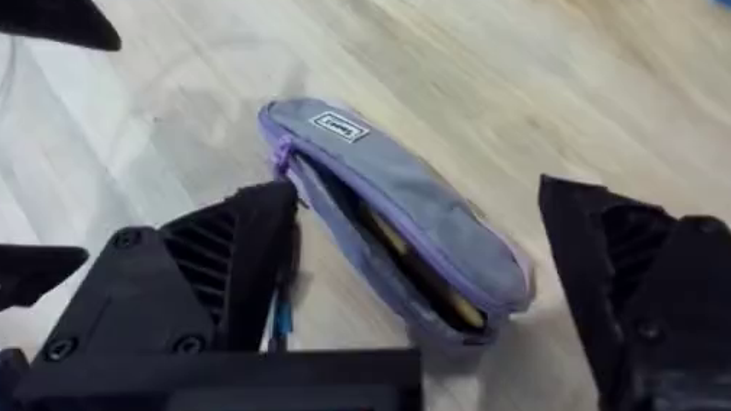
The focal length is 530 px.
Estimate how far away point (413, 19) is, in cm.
44.0
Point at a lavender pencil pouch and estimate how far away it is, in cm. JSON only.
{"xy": [440, 267], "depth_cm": 27.9}
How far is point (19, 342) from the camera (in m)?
0.46
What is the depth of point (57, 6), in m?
0.23
